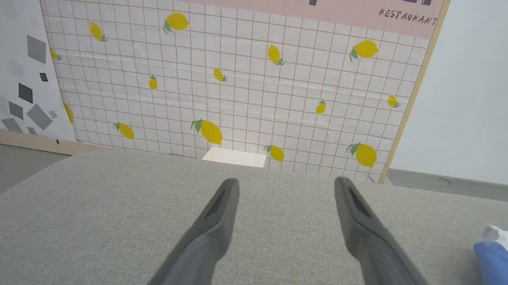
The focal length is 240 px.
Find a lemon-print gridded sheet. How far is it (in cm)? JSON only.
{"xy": [260, 105], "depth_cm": 86.9}
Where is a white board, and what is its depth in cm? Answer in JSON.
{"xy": [500, 127], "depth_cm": 101.5}
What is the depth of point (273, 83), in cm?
82.7
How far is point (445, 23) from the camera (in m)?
0.854
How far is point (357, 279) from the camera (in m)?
0.237
